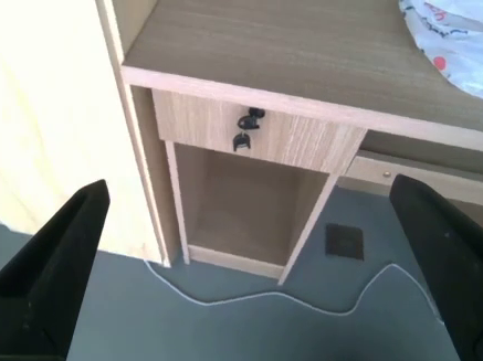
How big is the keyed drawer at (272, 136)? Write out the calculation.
Actual span ~ 28.3 cm
Edge pixels: (157, 115), (354, 152)
Span in the image = sqrt((354 - 157)**2 + (152 - 115)**2) = 200 px
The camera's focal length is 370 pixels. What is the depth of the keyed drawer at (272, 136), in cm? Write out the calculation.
Depth = focal length * actual span / span in the image = 370 * 28.3 / 200 = 52.4 cm
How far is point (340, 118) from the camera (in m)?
0.439
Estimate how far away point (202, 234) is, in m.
0.968
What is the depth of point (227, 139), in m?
0.532
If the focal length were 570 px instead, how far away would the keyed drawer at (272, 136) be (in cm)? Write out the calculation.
Depth = focal length * actual span / span in the image = 570 * 28.3 / 200 = 80.7 cm
